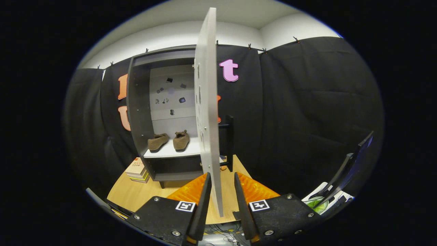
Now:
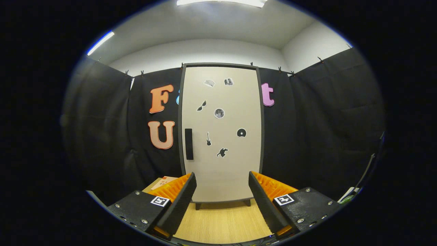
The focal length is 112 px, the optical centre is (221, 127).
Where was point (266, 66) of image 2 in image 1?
[236, 44]
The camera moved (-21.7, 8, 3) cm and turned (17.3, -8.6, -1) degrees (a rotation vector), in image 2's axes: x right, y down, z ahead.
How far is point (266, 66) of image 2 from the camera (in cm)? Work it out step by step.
Match in image 1: (236, 44)
Lens distortion: too large to triangulate
Depth by eye ≈ 111.3 cm
